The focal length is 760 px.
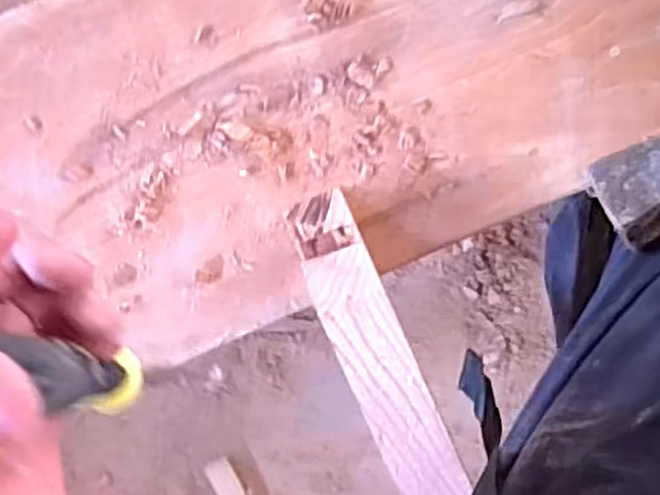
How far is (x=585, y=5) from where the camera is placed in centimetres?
43.6

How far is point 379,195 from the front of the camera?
467mm

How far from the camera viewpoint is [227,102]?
0.462 m

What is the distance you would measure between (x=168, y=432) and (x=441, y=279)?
41.2 cm

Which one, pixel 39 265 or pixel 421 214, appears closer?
pixel 39 265

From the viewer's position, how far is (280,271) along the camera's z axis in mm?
477

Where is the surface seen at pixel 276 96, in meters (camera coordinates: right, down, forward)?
(-0.032, -0.092, 0.461)

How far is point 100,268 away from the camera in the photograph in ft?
1.535

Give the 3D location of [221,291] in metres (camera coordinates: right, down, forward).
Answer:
(-0.067, 0.027, 0.477)

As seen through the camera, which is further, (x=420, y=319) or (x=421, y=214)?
(x=420, y=319)

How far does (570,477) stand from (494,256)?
606 millimetres

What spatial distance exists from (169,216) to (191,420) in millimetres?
604

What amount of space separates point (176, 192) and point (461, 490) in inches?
9.49

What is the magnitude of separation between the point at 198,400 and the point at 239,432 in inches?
2.68

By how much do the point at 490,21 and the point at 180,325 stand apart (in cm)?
26.3

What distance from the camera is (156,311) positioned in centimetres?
47.6

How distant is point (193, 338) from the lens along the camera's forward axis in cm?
47.8

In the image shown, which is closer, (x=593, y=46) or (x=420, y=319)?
(x=593, y=46)

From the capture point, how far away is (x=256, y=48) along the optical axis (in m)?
0.458

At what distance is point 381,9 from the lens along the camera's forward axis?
0.450m

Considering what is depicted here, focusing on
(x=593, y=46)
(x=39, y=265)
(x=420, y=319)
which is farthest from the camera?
(x=420, y=319)

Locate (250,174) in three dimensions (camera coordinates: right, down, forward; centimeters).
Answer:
(-4.8, -4.5, 46.6)

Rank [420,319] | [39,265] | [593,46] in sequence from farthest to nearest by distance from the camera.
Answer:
[420,319], [593,46], [39,265]
